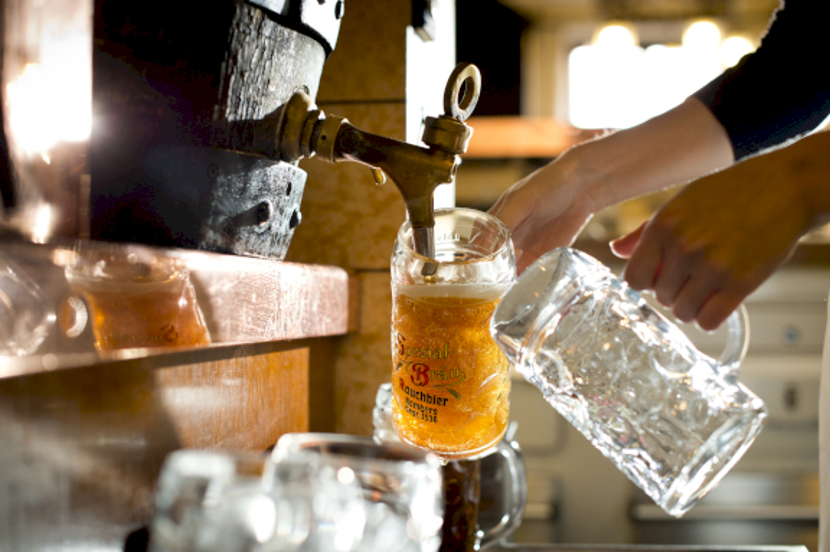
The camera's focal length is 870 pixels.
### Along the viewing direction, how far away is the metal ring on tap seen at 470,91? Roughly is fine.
67 cm

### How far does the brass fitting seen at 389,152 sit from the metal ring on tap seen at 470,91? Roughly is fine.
8 cm

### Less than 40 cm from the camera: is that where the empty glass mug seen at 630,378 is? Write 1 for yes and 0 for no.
0

